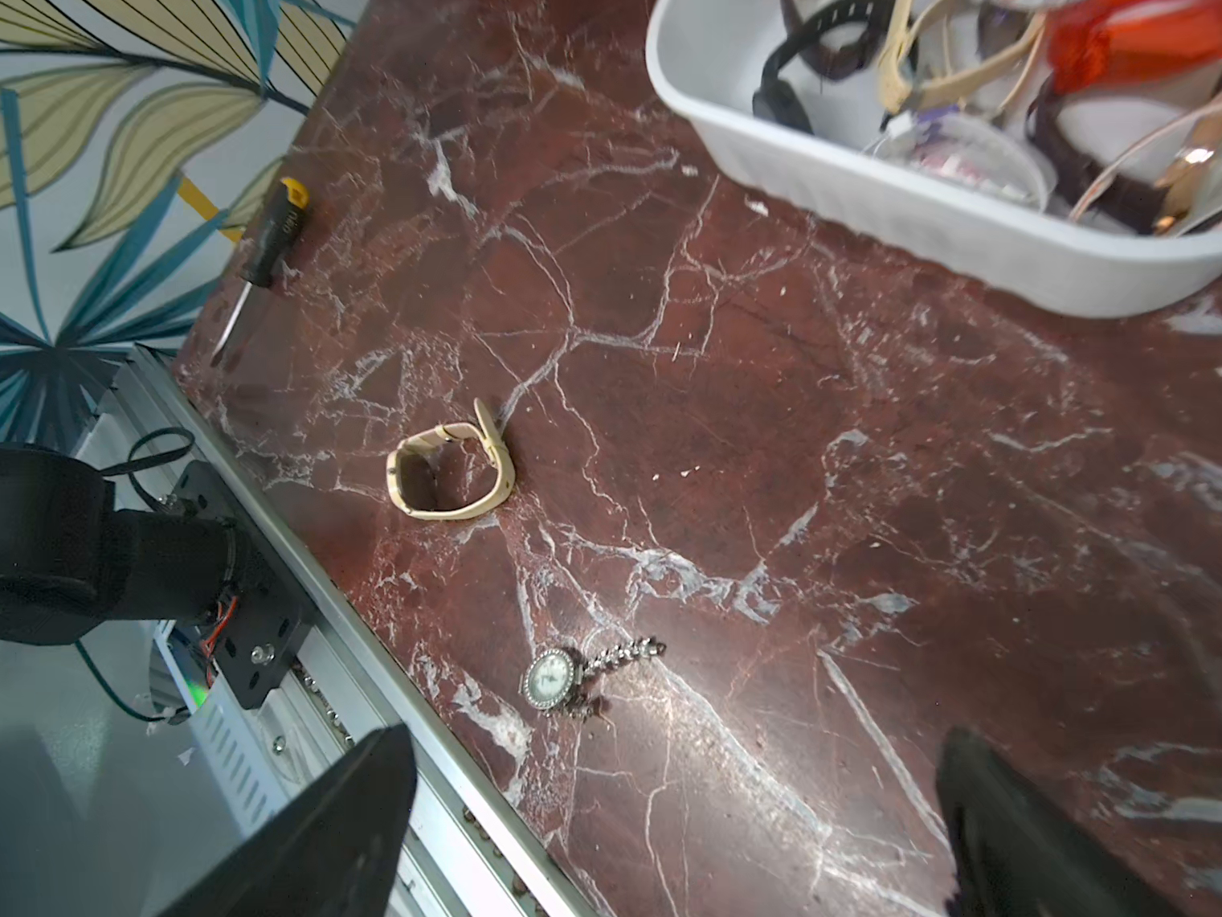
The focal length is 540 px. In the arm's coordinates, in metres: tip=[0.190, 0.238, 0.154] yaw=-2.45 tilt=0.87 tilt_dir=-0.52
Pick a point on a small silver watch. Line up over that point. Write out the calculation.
Small silver watch: pixel (557, 673)
Spot straight below the gripper: (801, 698)
Gap right in the picture ≈ -0.111 m
Gap up in the picture ≈ 0.007 m
Picture right, in the arm's axes = (cos(yaw), sin(yaw)) = (cos(-2.45), sin(-2.45)) = (-0.770, -0.638)
Picture up, in the arm's axes = (-sin(yaw), cos(yaw)) = (0.638, -0.770)
Move = gap right · picture right + gap up · picture up = -0.111 · (-0.770, -0.638) + 0.007 · (0.638, -0.770) = (0.090, 0.065) m
Target = tip + move = (0.190, 0.238) + (0.090, 0.065) = (0.280, 0.303) m
Length of the move = √(0.090² + 0.065²) = 0.111 m
Lined up already (within 0.02 m)? 0.111 ≥ 0.02, so no
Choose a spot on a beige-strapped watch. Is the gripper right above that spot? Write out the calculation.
Beige-strapped watch: pixel (407, 459)
Spot straight below the gripper: (801, 698)
Gap right in the picture ≈ -0.212 m
Gap up in the picture ≈ 0.113 m
Picture right, in the arm's axes = (cos(yaw), sin(yaw)) = (cos(-2.45), sin(-2.45)) = (-0.770, -0.638)
Picture up, in the arm's axes = (-sin(yaw), cos(yaw)) = (0.638, -0.770)
Move = gap right · picture right + gap up · picture up = -0.212 · (-0.770, -0.638) + 0.113 · (0.638, -0.770) = (0.235, 0.048) m
Target = tip + move = (0.190, 0.238) + (0.235, 0.048) = (0.425, 0.286) m
Length of the move = √(0.235² + 0.048²) = 0.240 m
Lined up (within 0.02 m)? 0.240 ≥ 0.02, so no
